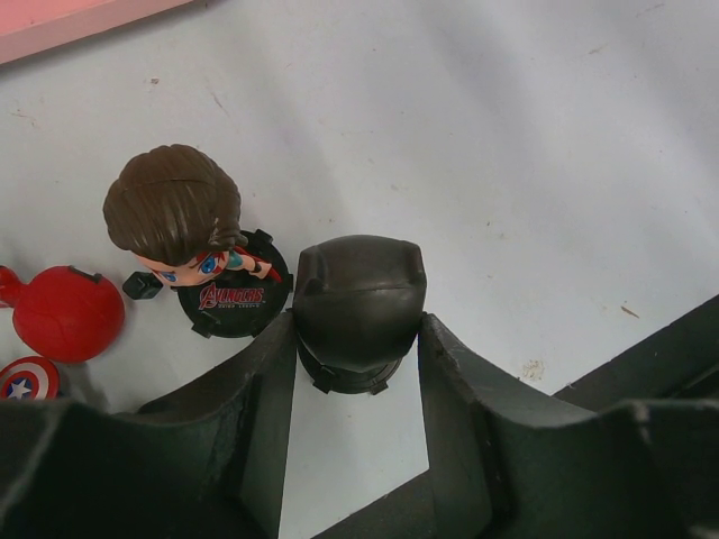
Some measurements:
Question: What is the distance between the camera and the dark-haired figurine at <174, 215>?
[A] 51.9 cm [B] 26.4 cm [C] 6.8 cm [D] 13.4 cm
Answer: D

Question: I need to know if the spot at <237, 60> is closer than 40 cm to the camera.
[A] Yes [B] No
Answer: A

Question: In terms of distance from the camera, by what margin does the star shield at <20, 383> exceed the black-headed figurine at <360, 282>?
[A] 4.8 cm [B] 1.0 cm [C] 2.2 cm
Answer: A

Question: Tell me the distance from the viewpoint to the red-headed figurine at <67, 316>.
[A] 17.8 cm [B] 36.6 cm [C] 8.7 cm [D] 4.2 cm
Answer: A

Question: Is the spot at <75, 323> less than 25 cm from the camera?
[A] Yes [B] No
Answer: A

